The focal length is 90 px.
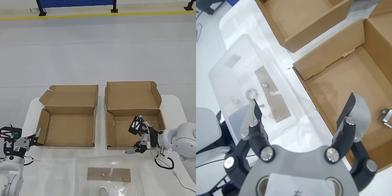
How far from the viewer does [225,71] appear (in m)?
0.312

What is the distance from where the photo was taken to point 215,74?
29.3 cm

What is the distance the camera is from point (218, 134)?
0.352 m

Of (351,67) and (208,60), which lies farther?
(208,60)

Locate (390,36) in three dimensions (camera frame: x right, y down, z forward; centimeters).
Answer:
(22.3, -14.3, 16.9)

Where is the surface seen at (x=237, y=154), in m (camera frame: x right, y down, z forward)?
(-0.048, 0.049, 0.076)

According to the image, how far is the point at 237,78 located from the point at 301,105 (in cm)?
29.1

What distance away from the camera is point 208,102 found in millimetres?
1471

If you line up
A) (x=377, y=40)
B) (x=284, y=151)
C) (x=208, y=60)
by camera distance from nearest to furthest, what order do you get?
(x=284, y=151) → (x=377, y=40) → (x=208, y=60)

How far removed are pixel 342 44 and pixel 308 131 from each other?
0.269 m

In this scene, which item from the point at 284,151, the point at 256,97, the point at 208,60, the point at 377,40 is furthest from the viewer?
the point at 208,60

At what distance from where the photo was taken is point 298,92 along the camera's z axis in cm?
29.8

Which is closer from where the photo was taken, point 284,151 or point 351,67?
point 284,151

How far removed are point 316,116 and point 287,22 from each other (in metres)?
0.356

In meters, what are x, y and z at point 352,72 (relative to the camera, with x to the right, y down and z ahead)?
(0.173, -0.075, 0.247)

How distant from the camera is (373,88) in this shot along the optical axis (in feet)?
0.759

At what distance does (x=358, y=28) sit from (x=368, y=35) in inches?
1.53

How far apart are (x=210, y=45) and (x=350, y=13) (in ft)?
7.568

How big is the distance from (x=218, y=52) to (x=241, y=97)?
1797 millimetres

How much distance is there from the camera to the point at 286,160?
5.8 centimetres

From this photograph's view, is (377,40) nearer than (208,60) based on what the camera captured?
Yes

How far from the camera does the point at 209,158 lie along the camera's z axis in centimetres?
34.4

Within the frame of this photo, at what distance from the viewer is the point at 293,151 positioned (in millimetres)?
300
